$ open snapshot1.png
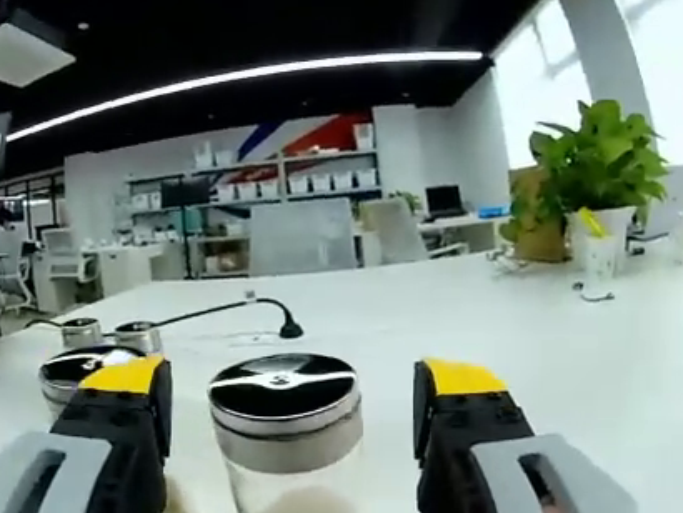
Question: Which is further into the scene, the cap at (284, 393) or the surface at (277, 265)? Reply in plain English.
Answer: I'd go with the surface at (277, 265).

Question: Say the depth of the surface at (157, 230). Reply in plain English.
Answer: The depth is 15.2 feet.

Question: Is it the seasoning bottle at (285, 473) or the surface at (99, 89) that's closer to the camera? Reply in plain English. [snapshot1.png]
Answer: It's the seasoning bottle at (285, 473).

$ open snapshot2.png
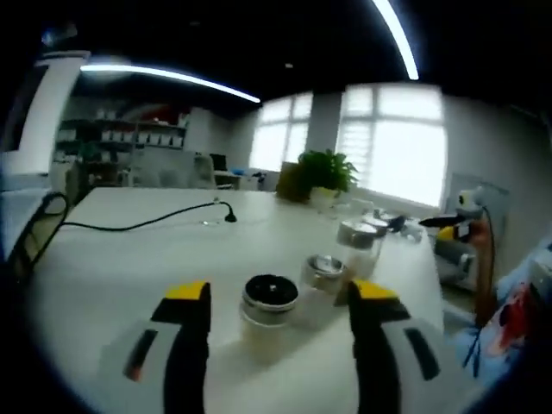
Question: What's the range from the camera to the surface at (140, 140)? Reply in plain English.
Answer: Looks like 10.9 feet.

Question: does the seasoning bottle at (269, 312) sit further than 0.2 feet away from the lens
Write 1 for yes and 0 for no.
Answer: 1

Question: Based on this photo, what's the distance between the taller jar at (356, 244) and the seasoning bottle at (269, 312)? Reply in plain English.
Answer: Approximately 0.5 feet.

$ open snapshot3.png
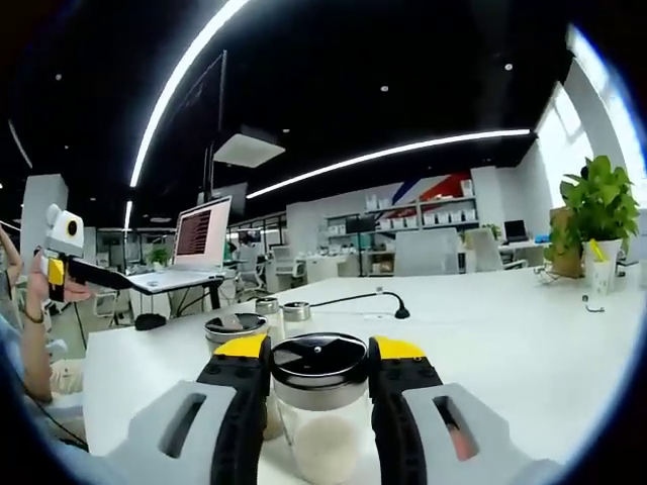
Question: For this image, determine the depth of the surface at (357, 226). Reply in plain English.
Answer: I'd say 13.0 feet.

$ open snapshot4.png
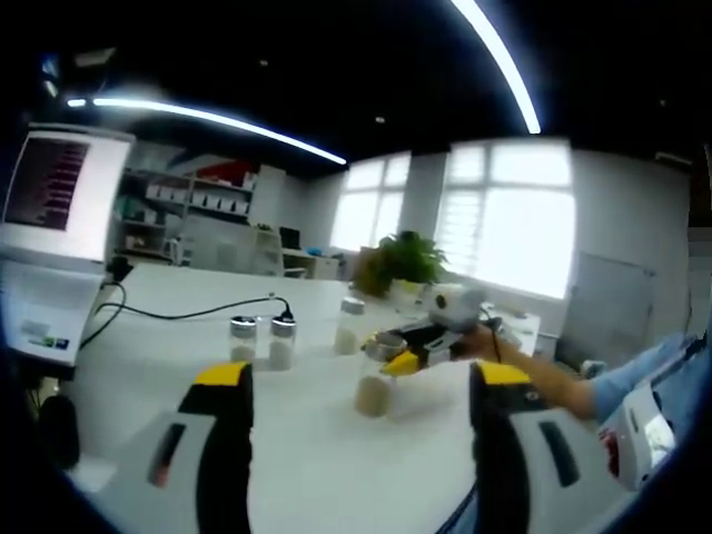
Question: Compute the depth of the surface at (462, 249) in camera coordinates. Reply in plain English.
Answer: Depth: 8.4 feet.

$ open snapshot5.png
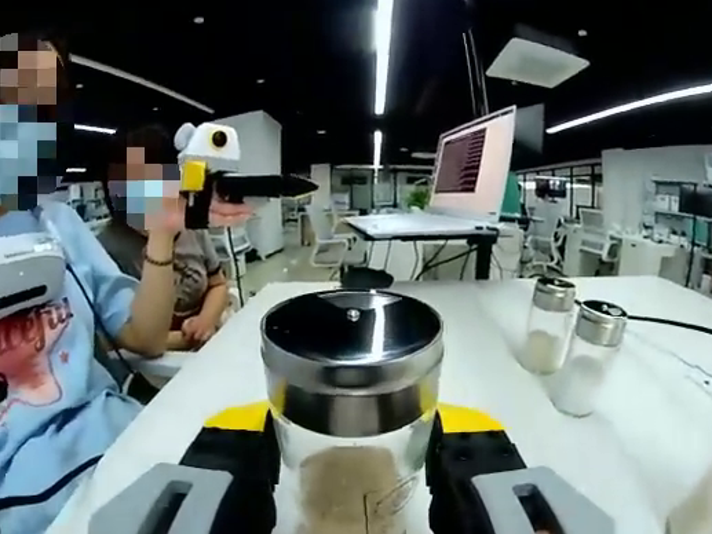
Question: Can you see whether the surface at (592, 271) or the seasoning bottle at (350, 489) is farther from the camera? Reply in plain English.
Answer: The surface at (592, 271) is farther.

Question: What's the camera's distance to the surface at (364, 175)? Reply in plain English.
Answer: I'd estimate 17.1 feet.

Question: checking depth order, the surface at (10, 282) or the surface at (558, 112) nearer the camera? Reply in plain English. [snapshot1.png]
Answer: It looks like the surface at (10, 282) is nearer.

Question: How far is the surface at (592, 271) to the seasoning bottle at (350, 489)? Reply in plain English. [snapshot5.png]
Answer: Approximately 12.9 feet.

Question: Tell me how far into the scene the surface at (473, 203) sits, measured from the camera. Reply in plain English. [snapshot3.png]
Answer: About 12.8 feet from the camera.

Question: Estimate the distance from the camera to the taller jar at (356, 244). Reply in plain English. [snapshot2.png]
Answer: The camera is 0.7 feet from the taller jar at (356, 244).

